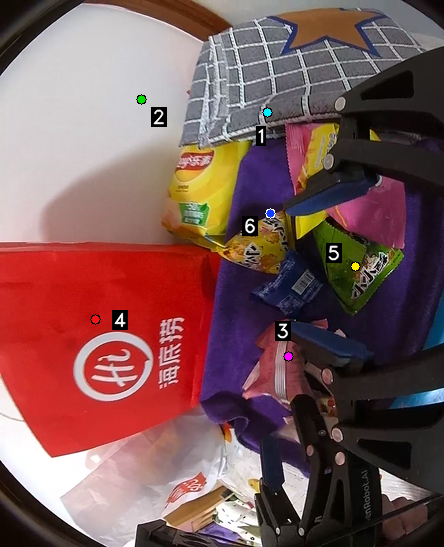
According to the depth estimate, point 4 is 5.5 inches from the camera.
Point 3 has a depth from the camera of 6.3 inches.
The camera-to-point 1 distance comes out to 6.1 inches.
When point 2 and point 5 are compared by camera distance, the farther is point 2.
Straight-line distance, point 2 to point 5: 14.0 inches.
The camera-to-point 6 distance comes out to 8.4 inches.
